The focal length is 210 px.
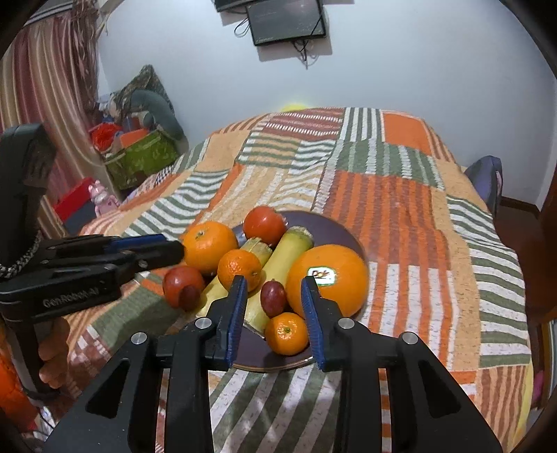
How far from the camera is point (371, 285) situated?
186 millimetres

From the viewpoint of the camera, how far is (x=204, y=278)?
22.2 centimetres

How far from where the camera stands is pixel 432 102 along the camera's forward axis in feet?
2.548

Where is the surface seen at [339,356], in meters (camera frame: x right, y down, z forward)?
(0.024, 0.045, 0.065)

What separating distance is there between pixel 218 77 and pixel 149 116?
1.874 feet

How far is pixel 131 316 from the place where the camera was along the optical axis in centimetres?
21.9

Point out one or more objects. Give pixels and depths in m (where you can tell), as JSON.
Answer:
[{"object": "green box", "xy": [142, 156], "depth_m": 1.223}, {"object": "small mandarin", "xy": [240, 270]}, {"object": "screen", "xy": [285, 21]}, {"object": "dark plate", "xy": [334, 227], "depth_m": 0.233}, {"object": "stickered orange", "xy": [327, 278], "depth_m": 0.139}]

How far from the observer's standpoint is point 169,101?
1.256 m

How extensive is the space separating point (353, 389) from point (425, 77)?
1344 millimetres

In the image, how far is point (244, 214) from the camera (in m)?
0.331

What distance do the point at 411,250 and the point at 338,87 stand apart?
1118mm

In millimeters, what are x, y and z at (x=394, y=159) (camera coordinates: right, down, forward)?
(222, -131, 330)

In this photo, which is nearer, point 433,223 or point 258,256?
point 258,256

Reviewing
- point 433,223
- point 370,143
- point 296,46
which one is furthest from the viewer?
point 296,46

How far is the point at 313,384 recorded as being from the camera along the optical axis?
0.437 ft

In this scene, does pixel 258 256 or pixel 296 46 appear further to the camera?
pixel 296 46

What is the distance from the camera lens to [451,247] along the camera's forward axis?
7.30 inches

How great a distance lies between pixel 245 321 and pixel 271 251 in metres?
0.083
